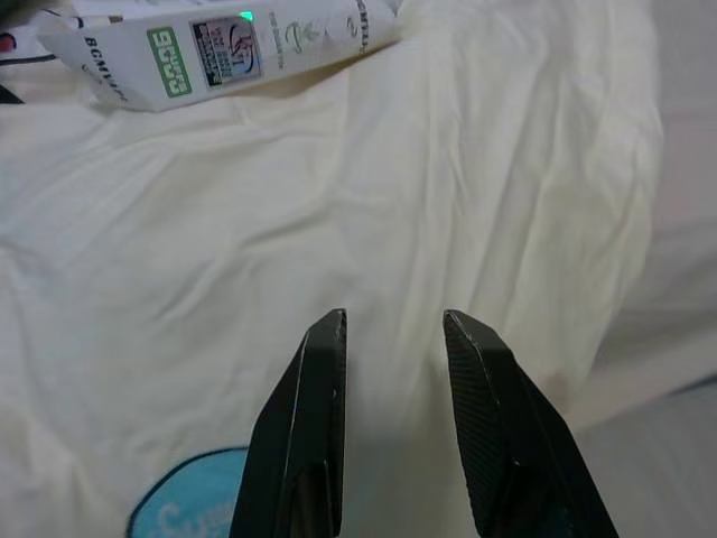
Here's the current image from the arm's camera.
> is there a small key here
Nope
> Where in the image do you see a carton, and how far from the camera (in cm)? Write "null" for anything that's not in the picture.
[214, 53], 18.7 centimetres
